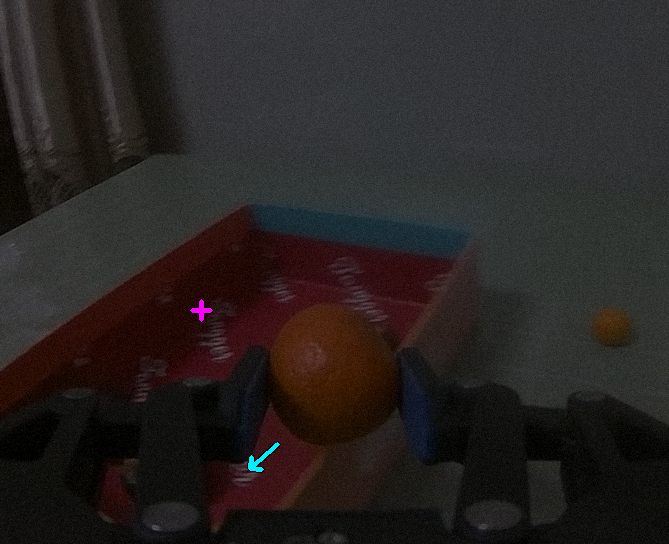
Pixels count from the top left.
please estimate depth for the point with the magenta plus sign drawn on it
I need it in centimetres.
35.3
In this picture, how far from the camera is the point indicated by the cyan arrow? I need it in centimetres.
24.6
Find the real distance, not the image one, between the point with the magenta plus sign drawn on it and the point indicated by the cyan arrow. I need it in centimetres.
13.6
